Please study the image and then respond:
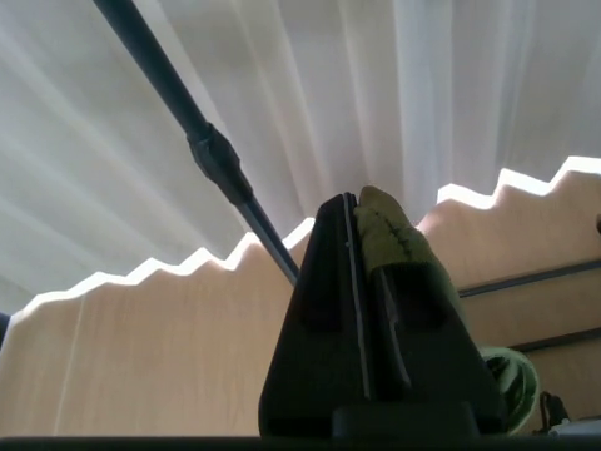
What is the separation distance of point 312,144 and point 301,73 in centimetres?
19.2

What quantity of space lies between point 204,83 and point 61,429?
103.1 cm

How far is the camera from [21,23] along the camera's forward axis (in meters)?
0.669

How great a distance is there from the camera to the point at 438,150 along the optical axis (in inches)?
40.33

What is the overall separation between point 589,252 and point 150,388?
123.5 cm

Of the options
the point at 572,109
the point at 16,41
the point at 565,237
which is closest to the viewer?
the point at 16,41

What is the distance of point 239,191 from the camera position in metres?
0.396

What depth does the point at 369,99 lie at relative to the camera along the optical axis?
33.77 inches

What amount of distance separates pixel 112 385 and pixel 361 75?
3.524 ft

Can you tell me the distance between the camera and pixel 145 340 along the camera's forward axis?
1.250 metres

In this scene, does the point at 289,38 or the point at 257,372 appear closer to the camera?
the point at 289,38

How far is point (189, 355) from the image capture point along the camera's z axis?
1184 millimetres

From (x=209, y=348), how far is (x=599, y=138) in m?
1.203

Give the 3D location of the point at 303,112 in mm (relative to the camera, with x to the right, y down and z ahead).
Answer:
(5, -237, 859)

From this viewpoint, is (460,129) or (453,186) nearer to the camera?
(460,129)

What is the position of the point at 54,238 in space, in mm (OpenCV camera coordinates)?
(-678, 36, 1170)

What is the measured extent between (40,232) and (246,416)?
0.732 metres

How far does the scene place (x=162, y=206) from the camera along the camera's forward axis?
1.073 metres

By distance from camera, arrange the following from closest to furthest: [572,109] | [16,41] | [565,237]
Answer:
[16,41]
[572,109]
[565,237]

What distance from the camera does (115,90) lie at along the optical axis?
790mm

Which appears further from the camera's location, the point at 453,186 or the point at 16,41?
the point at 453,186

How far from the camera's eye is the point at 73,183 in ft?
3.240

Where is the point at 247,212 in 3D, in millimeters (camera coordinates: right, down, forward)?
(-56, -14, 432)
